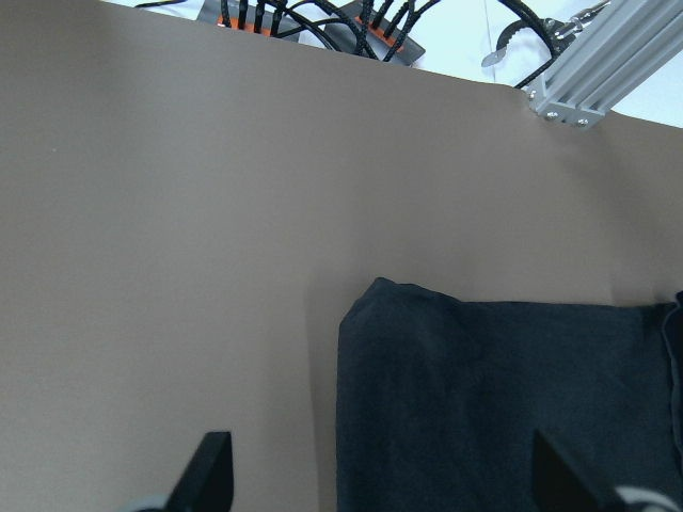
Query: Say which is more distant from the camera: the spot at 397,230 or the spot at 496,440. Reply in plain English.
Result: Probably the spot at 397,230.
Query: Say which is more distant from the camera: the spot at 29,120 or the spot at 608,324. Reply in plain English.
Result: Probably the spot at 608,324.
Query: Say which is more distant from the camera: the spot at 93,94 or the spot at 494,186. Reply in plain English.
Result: Probably the spot at 494,186.
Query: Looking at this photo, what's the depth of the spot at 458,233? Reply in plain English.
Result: I'd estimate 0.41 metres.
